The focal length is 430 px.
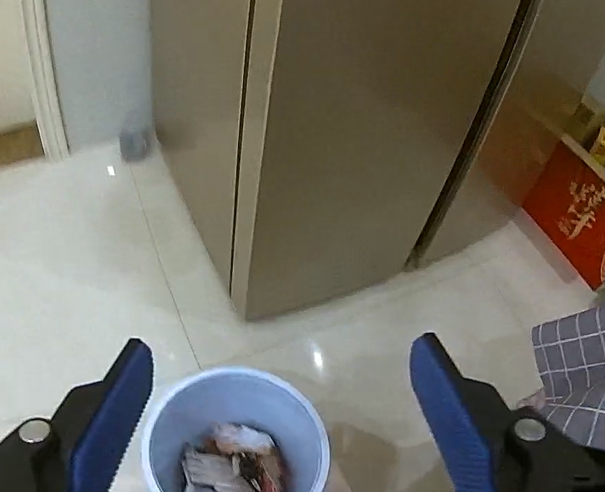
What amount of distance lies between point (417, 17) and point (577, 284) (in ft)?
3.606

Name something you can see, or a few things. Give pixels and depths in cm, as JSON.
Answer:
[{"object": "round pale-blue bin", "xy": [164, 436], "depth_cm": 55.7}, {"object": "pale blue bin", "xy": [236, 454], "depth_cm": 66.2}, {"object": "smooth bronze fridge", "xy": [367, 44], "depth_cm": 49.4}]

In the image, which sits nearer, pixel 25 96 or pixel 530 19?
pixel 530 19

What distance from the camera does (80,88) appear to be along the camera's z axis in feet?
3.495

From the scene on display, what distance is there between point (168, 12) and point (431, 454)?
1.083 meters

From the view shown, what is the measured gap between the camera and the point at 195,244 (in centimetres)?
104.2

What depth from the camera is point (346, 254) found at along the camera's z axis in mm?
862

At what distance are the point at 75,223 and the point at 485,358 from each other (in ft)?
3.580

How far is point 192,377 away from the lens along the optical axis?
55.8cm

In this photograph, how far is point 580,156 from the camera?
1.057m

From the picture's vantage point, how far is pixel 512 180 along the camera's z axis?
3.370 ft

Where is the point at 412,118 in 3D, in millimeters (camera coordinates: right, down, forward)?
(175, -198, 644)

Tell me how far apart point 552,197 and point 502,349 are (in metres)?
0.562

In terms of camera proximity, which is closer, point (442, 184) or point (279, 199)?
point (279, 199)

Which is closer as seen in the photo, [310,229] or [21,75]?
[310,229]

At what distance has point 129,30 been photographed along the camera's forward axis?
1.010 metres

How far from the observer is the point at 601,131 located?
107.9 cm

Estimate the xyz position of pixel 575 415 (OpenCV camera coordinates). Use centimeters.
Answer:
(26.7, 16.6, 33.4)
